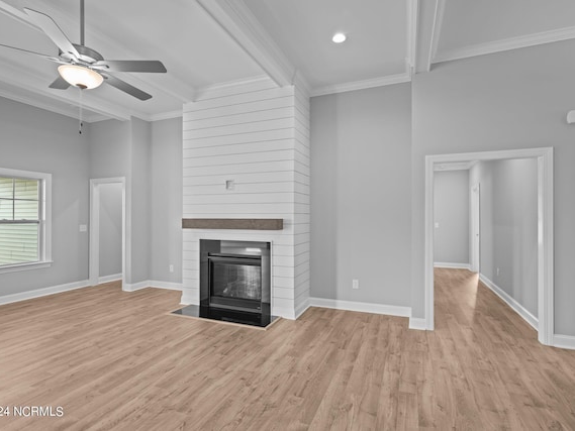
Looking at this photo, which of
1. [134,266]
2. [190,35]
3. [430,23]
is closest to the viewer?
[430,23]

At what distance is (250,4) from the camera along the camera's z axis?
2681mm

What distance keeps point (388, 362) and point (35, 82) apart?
17.9 ft

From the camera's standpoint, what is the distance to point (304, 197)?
4291mm

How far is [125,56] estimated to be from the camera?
3.50 metres

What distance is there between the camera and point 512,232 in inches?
167

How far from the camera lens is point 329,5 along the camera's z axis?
269 centimetres

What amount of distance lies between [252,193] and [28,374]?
2.83 m

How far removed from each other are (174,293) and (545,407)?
4949mm

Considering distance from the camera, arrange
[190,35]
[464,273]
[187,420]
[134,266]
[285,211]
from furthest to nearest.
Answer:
[464,273] > [134,266] > [285,211] > [190,35] > [187,420]

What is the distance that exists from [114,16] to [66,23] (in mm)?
492

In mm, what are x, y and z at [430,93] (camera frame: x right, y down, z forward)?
(1677, -1426, 3462)

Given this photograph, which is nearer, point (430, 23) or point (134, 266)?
point (430, 23)

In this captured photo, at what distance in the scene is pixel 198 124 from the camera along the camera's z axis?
4.49 meters

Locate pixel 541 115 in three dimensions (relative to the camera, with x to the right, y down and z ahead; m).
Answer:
(2.64, -1.04, 3.05)

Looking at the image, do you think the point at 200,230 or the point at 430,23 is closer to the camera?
the point at 430,23

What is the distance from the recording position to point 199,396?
2270 millimetres

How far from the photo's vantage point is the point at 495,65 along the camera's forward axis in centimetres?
322

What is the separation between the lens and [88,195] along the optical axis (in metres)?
5.95

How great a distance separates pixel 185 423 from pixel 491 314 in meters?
3.91

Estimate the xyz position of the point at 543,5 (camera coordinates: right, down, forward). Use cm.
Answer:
(229, -188, 262)

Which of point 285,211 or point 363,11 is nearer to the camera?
point 363,11

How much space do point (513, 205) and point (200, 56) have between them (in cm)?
466
